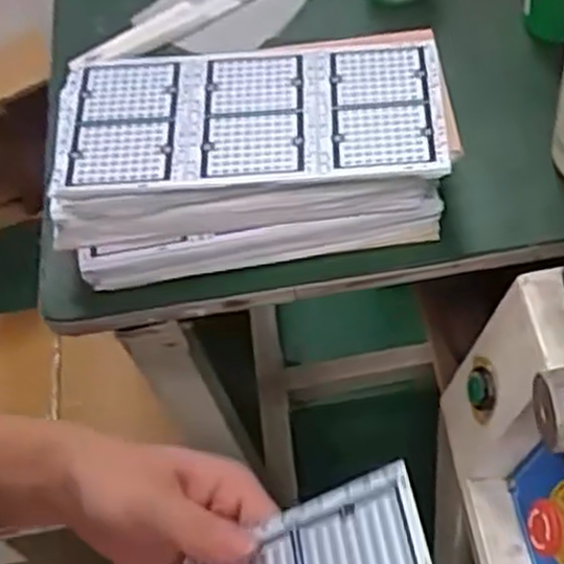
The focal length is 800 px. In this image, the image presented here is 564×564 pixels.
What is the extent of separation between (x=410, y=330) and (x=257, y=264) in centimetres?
65.2

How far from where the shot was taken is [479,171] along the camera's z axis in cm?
62.5

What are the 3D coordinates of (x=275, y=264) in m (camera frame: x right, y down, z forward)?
(-0.002, -0.010, 0.592)

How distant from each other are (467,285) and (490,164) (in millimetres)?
520

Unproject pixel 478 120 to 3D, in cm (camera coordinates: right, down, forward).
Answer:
(16.0, -12.8, 65.2)

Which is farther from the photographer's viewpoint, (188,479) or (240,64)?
(240,64)

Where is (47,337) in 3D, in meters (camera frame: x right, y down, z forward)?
(-0.298, 0.081, 1.130)

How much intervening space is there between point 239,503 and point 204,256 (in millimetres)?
238

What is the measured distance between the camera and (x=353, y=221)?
1.853 ft

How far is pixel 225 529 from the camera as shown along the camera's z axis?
1.187 ft

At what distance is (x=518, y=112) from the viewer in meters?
0.66

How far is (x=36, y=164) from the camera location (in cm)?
119.3

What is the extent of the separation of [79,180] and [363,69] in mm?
199

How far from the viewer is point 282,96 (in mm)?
564

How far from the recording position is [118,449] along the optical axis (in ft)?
1.36

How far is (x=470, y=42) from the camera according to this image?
0.71 metres

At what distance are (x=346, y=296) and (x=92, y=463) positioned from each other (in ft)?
2.64

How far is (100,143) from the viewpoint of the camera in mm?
565

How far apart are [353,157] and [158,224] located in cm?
13.4
